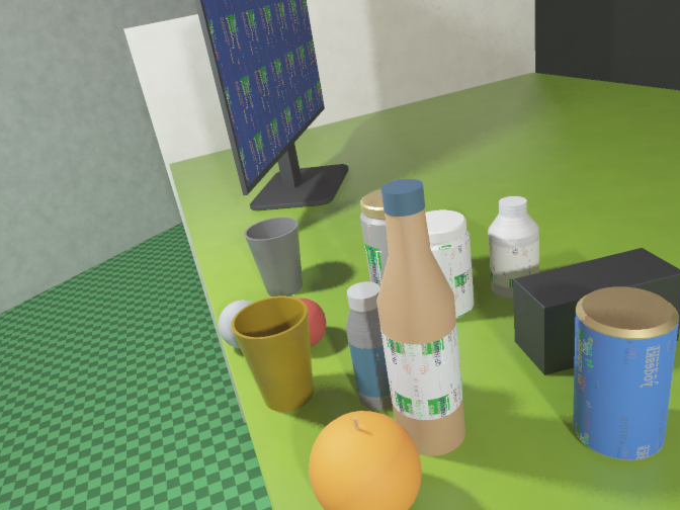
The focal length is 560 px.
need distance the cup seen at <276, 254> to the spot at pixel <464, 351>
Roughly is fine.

0.27 meters

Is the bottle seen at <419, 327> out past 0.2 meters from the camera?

Yes

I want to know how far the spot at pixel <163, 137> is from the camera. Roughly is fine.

1.51 meters

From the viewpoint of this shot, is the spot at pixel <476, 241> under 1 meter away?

Yes

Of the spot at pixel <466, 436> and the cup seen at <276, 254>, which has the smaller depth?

The spot at pixel <466, 436>

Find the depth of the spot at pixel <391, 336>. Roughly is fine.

0.43 meters

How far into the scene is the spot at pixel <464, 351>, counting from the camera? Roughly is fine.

0.59 meters

